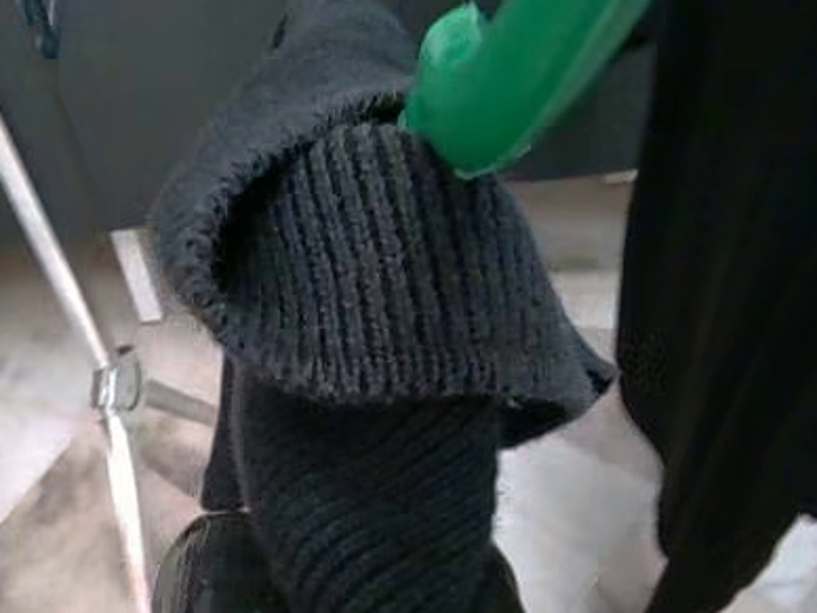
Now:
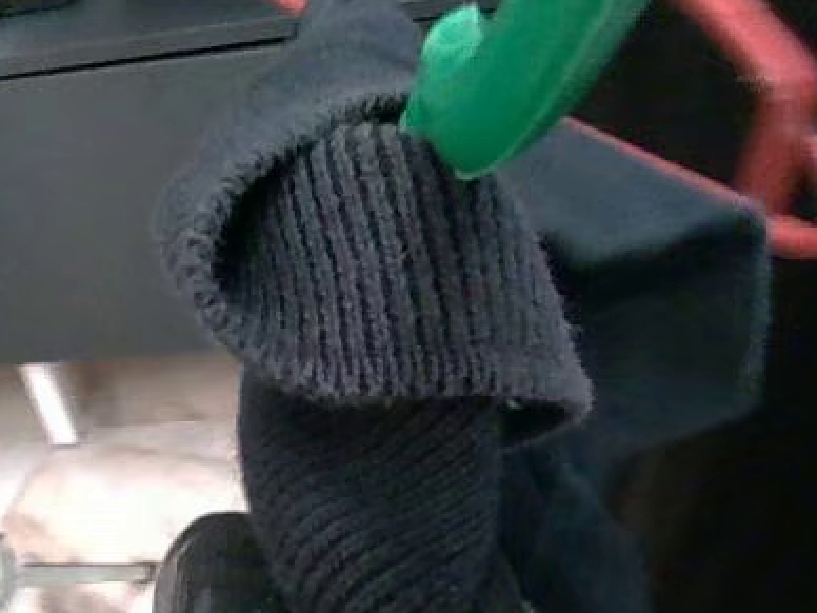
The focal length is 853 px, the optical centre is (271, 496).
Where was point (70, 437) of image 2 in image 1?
[156, 314]
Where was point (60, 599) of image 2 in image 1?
[157, 452]
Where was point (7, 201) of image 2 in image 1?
[122, 65]
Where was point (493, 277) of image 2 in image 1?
on the gripper
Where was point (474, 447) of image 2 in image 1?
on the gripper
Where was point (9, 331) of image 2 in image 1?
[114, 198]
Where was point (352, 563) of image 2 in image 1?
on the gripper
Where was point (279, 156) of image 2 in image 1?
on the gripper
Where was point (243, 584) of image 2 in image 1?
on the gripper
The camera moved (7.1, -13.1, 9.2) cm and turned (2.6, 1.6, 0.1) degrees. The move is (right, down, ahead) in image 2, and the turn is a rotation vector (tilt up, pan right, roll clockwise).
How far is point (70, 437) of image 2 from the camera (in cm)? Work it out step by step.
In image 1: (156, 314)
Lens distortion: small
With the camera's turn undone = (156, 314) rotated by (-2.6, -1.6, -0.1) degrees = (132, 354)
Shift in y = 354 - 437 = -83 px
Pixels from centre = 354 - 496 = -142 px
Depth = (focal length · move down - pixels from centre · move ahead) / shift = (853 · (-13.1) - (-142) · 9.2) / (-83) = (-11174.3 - (-1306.4)) / (-83) = -9867.9 / (-83) = 118.9 cm
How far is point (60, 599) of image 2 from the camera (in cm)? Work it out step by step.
In image 1: (157, 452)
Lens distortion: small
With the camera's turn undone = (157, 452) rotated by (-2.6, -1.6, -0.1) degrees = (133, 491)
Shift in y = 491 - 599 = -108 px
Pixels from centre = 491 - 496 = -5 px
Depth = (focal length · move down - pixels from centre · move ahead) / shift = (853 · (-13.1) - (-5) · 9.2) / (-108) = (-11174.3 - (-46)) / (-108) = -11128.3 / (-108) = 103.0 cm
